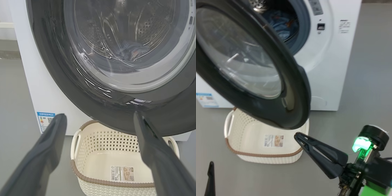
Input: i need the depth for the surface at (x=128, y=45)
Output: approx. 45.5 cm
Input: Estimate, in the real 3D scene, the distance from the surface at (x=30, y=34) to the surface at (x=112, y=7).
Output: approx. 22.1 cm
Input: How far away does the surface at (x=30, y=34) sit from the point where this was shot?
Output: approx. 43.1 cm
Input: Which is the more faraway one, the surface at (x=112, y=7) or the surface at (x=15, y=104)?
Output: the surface at (x=15, y=104)
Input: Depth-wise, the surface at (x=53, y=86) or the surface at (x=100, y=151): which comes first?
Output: the surface at (x=53, y=86)
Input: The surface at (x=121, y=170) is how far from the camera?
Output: approx. 55.2 cm
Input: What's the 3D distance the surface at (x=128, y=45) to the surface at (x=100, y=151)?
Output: approx. 37.4 cm
